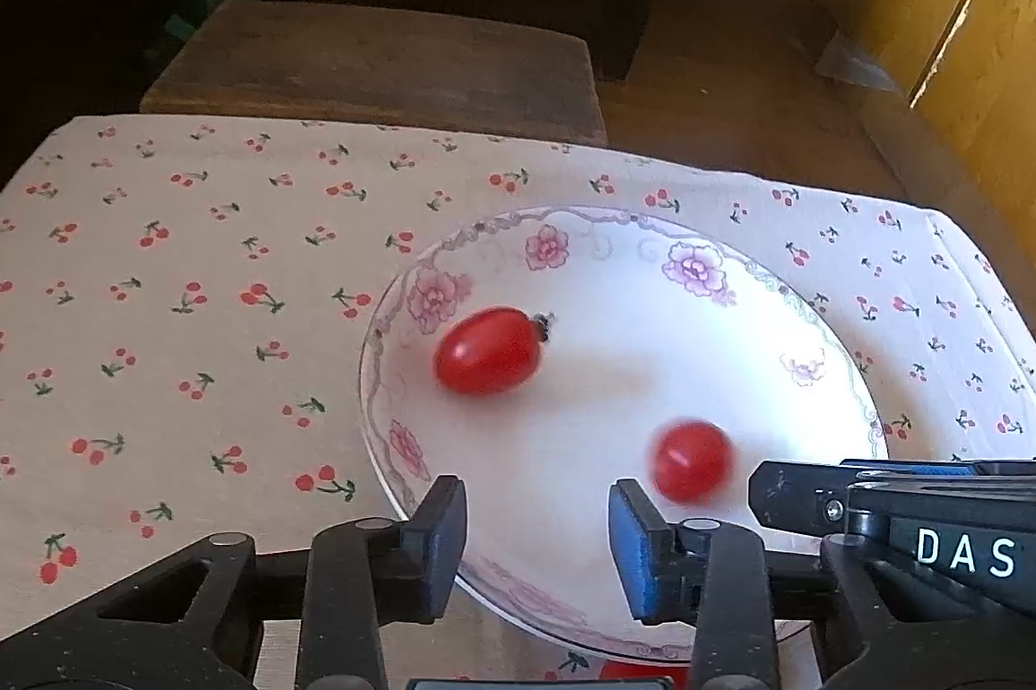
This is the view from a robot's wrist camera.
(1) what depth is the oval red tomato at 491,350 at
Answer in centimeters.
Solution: Somewhere near 22.2 cm.
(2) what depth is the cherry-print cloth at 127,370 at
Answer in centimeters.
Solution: Somewhere near 21.2 cm.
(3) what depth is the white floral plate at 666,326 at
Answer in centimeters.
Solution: Somewhere near 27.3 cm.
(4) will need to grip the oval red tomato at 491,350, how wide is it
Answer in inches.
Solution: It's about 1.4 in across.
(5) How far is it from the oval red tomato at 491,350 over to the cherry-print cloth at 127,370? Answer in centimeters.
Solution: Roughly 13.5 cm in a straight line.
